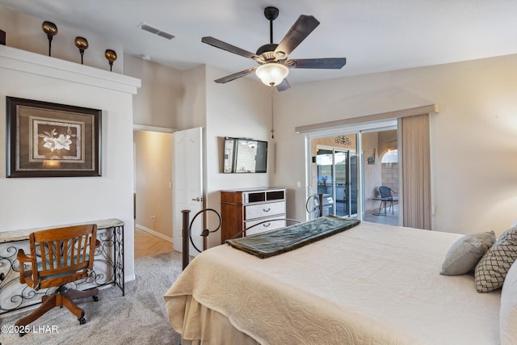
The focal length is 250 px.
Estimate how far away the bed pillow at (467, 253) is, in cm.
140.4
